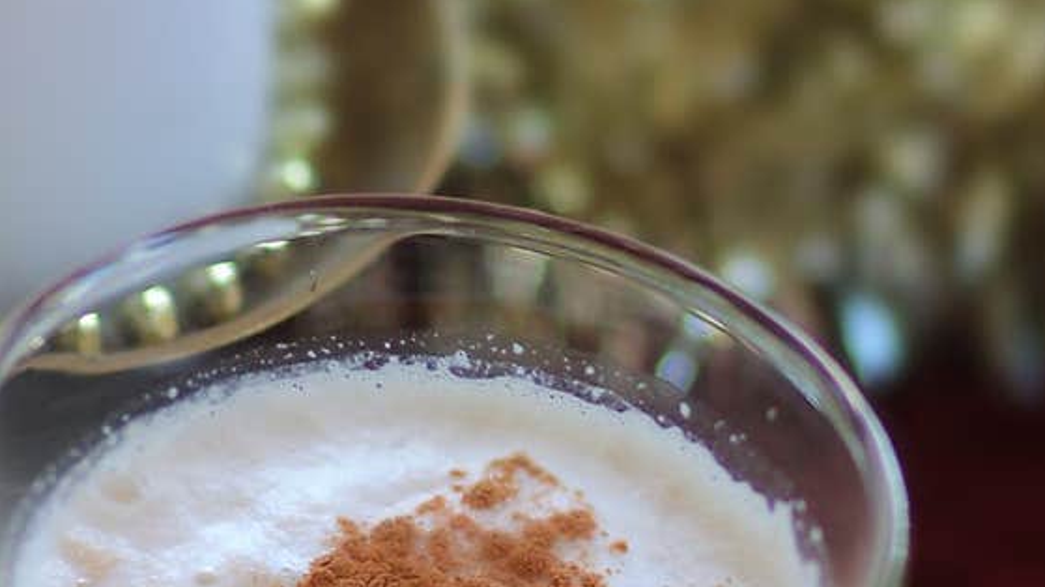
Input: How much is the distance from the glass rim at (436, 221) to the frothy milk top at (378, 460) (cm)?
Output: 2.2cm
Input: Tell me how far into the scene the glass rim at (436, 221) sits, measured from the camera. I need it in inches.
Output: 16.8in
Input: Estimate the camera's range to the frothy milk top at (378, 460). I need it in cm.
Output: 42.9cm
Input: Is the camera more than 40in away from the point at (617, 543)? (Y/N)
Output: N
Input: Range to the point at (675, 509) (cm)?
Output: 42.5cm
